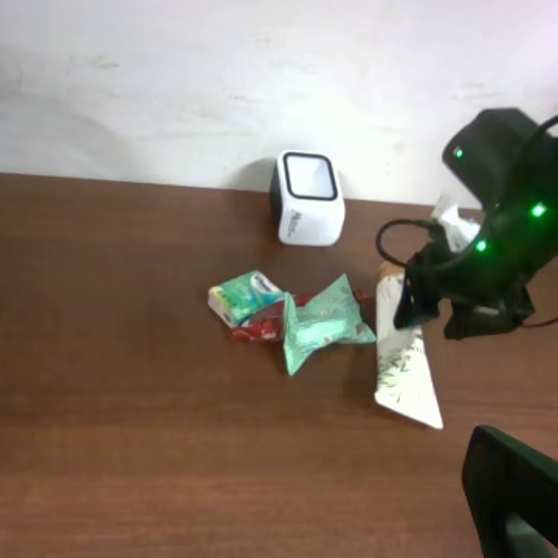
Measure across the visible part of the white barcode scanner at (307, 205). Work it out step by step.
Physical size ≈ 13.3 cm
Endpoints: (307, 154), (307, 245)
Size in the image = 245 - 154 = 91 px
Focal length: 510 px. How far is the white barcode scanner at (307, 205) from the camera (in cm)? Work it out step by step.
Depth = focal length × physical size / size in the image = 510 × 13.3 / 91 = 74.5 cm
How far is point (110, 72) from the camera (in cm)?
66.6
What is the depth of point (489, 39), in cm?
68.4
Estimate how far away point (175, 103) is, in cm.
70.3
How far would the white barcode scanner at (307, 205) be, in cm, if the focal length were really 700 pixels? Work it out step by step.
Depth = focal length × physical size / size in the image = 700 × 13.3 / 91 = 102.3 cm
